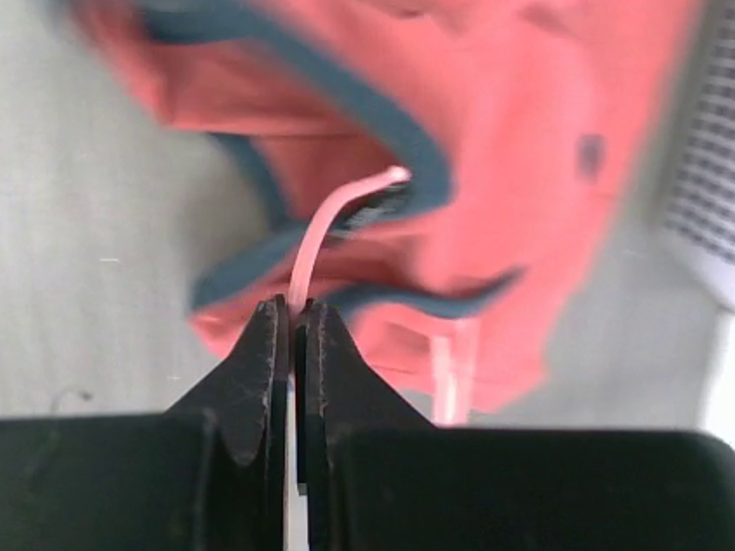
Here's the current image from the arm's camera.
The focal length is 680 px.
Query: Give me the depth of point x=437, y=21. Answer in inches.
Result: 9.0 inches
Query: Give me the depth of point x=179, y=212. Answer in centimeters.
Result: 31.5 centimeters
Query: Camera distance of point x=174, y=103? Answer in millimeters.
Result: 271 millimeters
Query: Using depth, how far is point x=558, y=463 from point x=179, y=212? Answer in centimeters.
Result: 30.0 centimeters
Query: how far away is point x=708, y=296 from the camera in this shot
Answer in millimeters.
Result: 504 millimeters
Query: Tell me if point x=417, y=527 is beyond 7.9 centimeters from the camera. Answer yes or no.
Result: No
